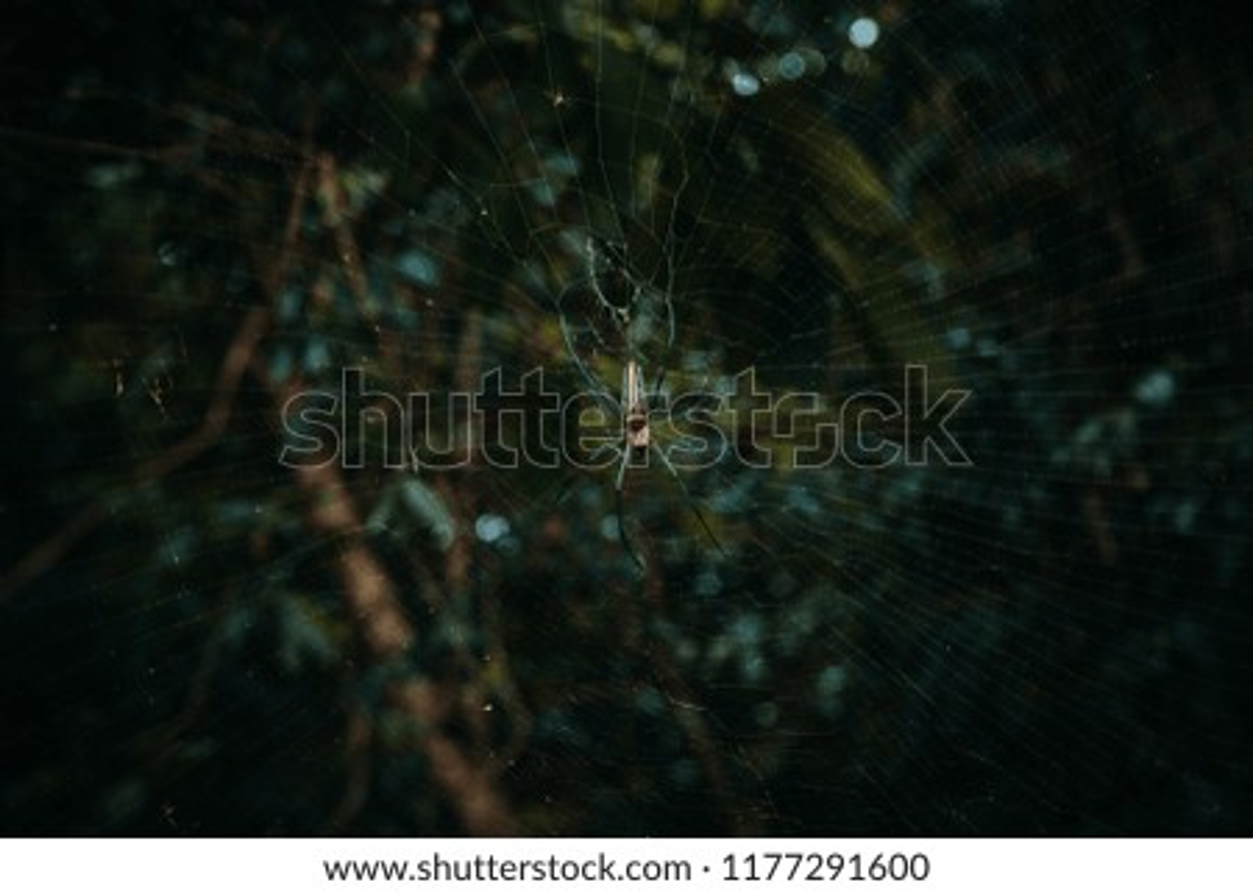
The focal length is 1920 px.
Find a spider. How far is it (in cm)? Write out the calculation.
Pixel: (633, 338)
Edge pixels: (605, 240), (641, 566)
Size in the image = √((641 - 605)² + (566 - 240)²) = 328 px
Real size ≈ 12.5 cm
Distance from the camera = focal length × real size / size in the image = 1920 × 12.5 / 328 = 73.2 cm
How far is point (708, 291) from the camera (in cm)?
75.3
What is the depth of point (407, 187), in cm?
70.5
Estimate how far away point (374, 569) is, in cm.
72.9
